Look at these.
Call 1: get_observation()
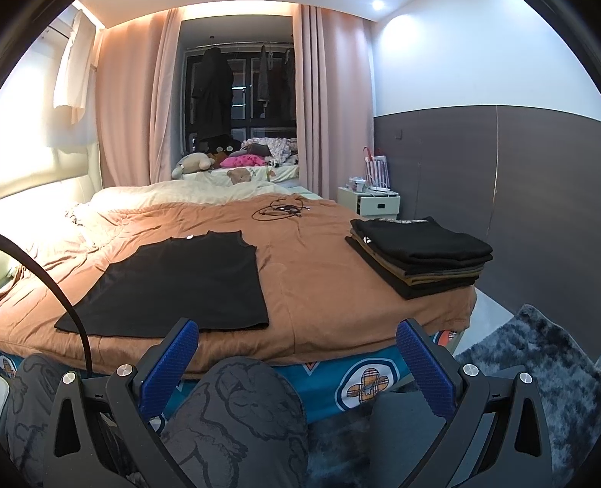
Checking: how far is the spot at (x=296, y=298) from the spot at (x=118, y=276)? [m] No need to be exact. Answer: The distance of the spot at (x=296, y=298) from the spot at (x=118, y=276) is about 0.43m.
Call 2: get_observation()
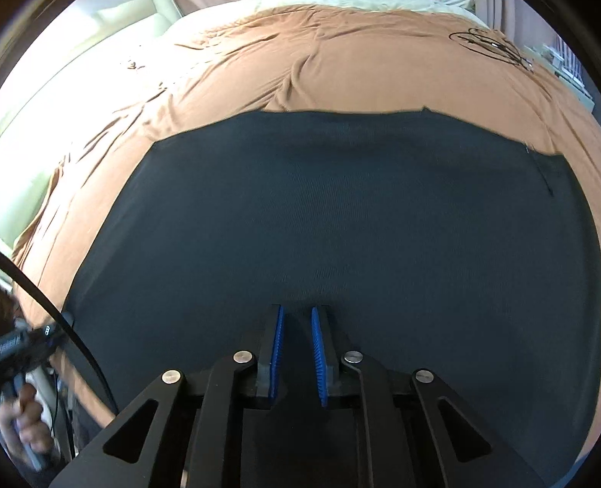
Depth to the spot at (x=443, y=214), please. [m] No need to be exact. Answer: The range from the camera to the spot at (x=443, y=214) is 0.14m.
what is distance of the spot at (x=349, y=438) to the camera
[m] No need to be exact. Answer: The camera sees the spot at (x=349, y=438) at a depth of 0.09m.
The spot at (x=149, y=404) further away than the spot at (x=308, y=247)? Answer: nope
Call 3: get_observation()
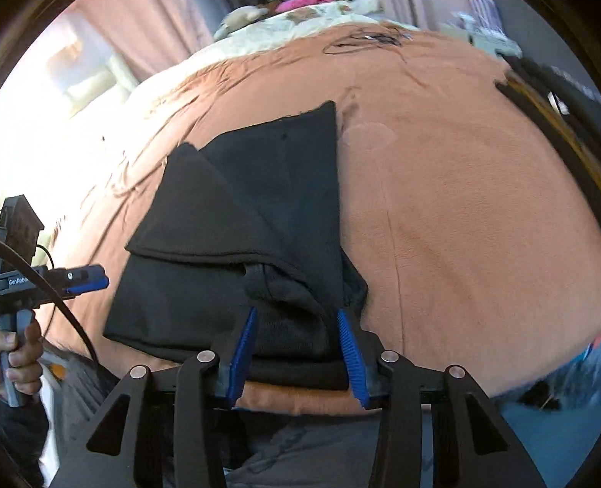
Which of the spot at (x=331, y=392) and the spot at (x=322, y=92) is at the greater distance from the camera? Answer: Of the spot at (x=331, y=392) and the spot at (x=322, y=92), the one sitting further away is the spot at (x=322, y=92).
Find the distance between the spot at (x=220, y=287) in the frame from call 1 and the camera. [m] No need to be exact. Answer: The picture puts the spot at (x=220, y=287) in the frame from call 1 at a depth of 0.42m.
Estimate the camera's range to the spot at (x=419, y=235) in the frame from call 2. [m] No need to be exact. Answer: The estimated depth of the spot at (x=419, y=235) in the frame from call 2 from the camera is 0.14m.
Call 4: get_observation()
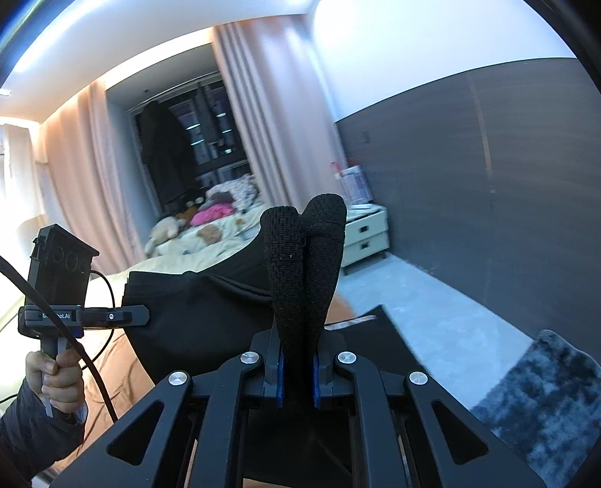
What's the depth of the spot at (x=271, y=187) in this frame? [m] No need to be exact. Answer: The picture puts the spot at (x=271, y=187) at a depth of 1.82m.
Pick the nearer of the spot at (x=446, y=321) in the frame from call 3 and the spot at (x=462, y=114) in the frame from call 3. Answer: Looking at the spot at (x=446, y=321) in the frame from call 3 and the spot at (x=462, y=114) in the frame from call 3, what sits nearer the lens is the spot at (x=446, y=321) in the frame from call 3.
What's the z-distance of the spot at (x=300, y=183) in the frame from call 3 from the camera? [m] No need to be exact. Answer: The range from the camera to the spot at (x=300, y=183) in the frame from call 3 is 0.25m.
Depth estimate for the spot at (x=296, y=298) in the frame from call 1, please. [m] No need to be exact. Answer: Along the camera's viewing axis, the spot at (x=296, y=298) in the frame from call 1 is 0.39m out.
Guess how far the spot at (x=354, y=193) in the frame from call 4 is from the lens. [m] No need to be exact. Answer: The picture puts the spot at (x=354, y=193) in the frame from call 4 at a depth of 1.82m.
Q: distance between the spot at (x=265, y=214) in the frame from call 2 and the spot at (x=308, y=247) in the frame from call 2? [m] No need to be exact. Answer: Measured in 3D, the distance from the spot at (x=265, y=214) in the frame from call 2 to the spot at (x=308, y=247) in the frame from call 2 is 0.04m.
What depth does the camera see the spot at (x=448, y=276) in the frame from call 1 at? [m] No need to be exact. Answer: The spot at (x=448, y=276) in the frame from call 1 sits 0.39m from the camera.
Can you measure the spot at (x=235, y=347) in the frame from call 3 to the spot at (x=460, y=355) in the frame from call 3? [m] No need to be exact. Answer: The straight-line distance between the spot at (x=235, y=347) in the frame from call 3 and the spot at (x=460, y=355) in the frame from call 3 is 0.15m.
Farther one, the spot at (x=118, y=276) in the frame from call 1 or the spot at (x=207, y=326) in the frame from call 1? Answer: Of the two, the spot at (x=118, y=276) in the frame from call 1 and the spot at (x=207, y=326) in the frame from call 1, the farther is the spot at (x=118, y=276) in the frame from call 1.
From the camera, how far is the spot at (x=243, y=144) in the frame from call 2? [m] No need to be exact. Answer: The range from the camera to the spot at (x=243, y=144) in the frame from call 2 is 0.21m.
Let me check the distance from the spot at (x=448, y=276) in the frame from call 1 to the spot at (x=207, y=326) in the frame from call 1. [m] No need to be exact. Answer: The straight-line distance between the spot at (x=448, y=276) in the frame from call 1 and the spot at (x=207, y=326) in the frame from call 1 is 0.42m.
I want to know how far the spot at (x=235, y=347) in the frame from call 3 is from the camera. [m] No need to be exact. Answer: The spot at (x=235, y=347) in the frame from call 3 is at a depth of 0.08m.
